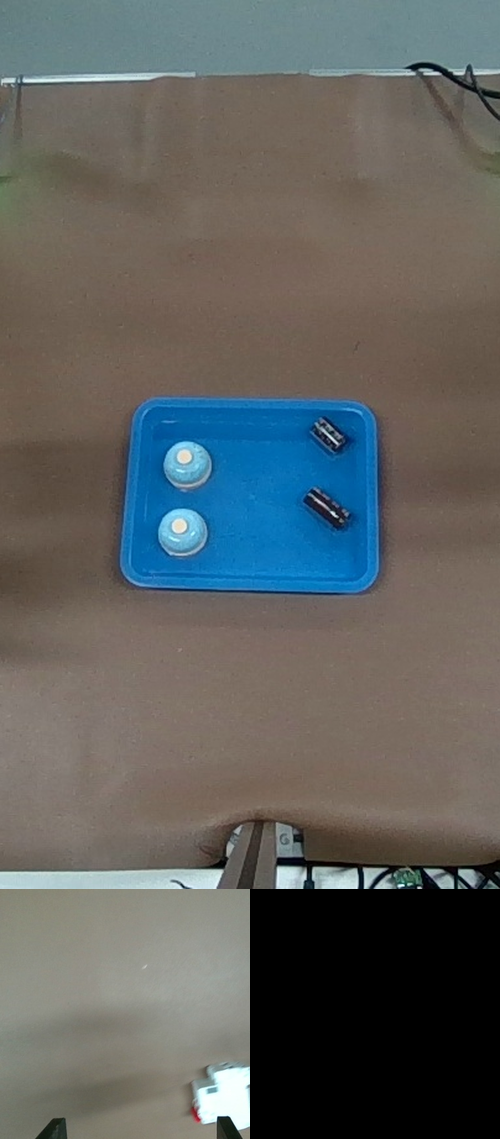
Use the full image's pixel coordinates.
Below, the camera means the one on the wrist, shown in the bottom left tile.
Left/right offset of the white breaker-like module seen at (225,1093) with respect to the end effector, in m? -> 0.092 metres right
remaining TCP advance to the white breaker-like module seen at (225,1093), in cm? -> 13.6 centimetres
